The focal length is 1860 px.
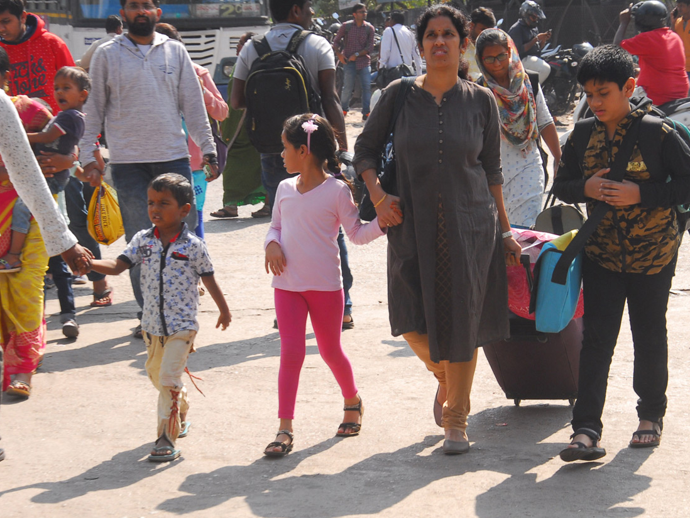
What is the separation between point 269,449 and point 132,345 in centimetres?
400

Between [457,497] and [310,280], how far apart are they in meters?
1.54

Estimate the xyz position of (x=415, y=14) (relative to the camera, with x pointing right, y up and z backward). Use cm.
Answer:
(175, 605, -4612)

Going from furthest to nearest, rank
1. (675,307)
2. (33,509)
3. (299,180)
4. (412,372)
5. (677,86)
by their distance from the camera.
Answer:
(677,86) → (675,307) → (412,372) → (299,180) → (33,509)

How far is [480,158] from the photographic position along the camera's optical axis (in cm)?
816

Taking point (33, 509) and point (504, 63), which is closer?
point (33, 509)

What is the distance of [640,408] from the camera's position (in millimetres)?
8138

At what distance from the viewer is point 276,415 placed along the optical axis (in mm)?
9399

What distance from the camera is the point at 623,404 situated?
916cm

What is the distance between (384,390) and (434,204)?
242 centimetres

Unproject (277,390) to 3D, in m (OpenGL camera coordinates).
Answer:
(-0.37, -0.72, -10.18)

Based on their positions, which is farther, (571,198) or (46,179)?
(46,179)

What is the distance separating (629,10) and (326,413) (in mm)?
12295

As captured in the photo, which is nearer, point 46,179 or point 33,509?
point 33,509

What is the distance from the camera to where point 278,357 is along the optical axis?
11.4m

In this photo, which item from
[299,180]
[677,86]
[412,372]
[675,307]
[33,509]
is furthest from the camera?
[677,86]

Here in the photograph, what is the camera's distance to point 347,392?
8.76 meters

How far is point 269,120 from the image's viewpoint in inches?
463

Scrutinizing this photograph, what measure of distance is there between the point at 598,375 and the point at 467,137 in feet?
3.77

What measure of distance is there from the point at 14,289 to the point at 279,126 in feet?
7.56

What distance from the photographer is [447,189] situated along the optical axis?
25.4 feet

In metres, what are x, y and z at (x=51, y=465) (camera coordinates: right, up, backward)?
(-1.30, -0.91, -8.23)

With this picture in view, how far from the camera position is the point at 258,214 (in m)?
20.1
